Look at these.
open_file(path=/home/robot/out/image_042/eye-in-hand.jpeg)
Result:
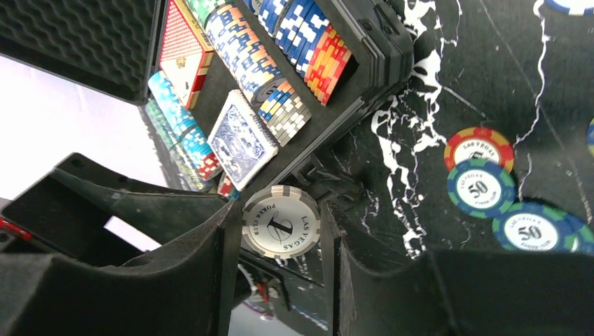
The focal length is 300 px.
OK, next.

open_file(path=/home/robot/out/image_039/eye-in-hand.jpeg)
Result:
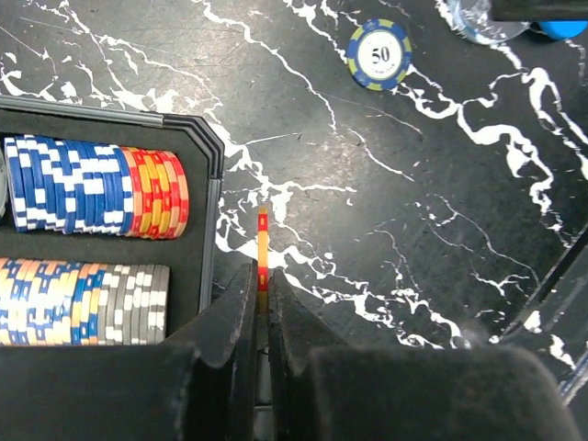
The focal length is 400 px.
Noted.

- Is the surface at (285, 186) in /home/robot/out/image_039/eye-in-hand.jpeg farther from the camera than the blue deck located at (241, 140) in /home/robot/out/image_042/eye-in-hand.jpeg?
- no
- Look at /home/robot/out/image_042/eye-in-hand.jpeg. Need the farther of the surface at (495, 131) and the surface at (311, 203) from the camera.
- the surface at (495, 131)
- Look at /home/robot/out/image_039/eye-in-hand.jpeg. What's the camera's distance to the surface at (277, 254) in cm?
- 24.3 cm
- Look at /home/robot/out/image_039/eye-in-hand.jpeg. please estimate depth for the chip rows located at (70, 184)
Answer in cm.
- 14.9 cm
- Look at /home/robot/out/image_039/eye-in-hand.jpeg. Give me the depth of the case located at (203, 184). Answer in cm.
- 17.6 cm
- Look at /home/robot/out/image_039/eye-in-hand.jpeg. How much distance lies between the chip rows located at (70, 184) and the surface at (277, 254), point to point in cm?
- 12.6 cm
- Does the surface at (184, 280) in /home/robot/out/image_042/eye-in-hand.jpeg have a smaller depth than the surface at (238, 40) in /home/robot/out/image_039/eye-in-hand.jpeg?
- yes
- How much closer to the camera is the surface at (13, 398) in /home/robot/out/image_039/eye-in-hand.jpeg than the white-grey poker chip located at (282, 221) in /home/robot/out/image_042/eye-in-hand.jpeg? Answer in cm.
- 11.8 cm
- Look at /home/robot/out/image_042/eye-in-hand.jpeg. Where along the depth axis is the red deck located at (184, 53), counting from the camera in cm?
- 28.9 cm
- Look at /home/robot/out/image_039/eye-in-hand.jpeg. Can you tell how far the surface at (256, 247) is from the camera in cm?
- 23.9 cm
